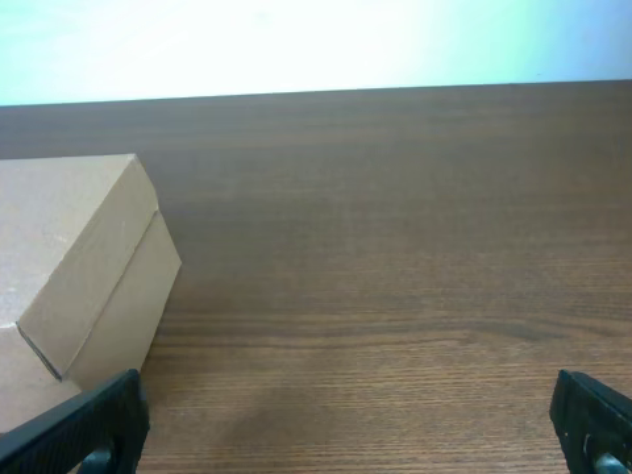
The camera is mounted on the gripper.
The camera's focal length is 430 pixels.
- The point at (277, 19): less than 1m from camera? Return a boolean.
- true
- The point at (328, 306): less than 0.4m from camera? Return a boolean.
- true
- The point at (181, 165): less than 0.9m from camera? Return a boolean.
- true
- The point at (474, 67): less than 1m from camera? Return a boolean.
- true
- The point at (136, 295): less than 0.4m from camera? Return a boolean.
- true
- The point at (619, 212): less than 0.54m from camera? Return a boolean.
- true
